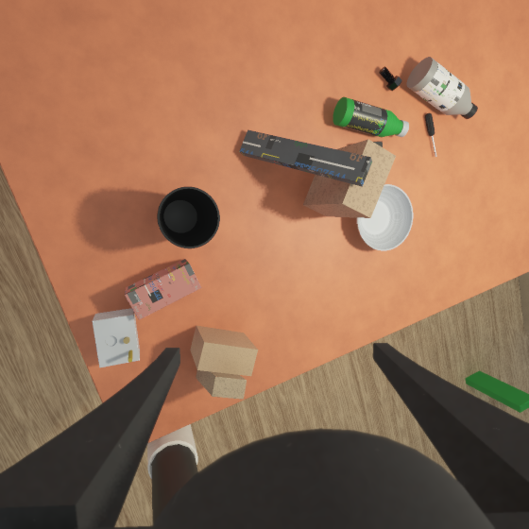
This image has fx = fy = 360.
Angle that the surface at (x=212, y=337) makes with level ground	90 deg
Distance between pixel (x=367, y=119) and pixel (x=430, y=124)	7.0 in
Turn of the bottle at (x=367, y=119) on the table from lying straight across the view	9 deg
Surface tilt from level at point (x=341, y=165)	46 deg
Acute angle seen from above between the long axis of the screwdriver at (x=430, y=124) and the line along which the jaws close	72 deg
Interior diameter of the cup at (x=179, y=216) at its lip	3.2 in
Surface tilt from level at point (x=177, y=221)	0 deg
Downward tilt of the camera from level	70 deg
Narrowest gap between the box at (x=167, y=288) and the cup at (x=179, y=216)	1.3 in
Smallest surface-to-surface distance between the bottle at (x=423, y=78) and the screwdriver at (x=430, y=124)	0.5 in
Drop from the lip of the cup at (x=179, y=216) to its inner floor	4.8 in
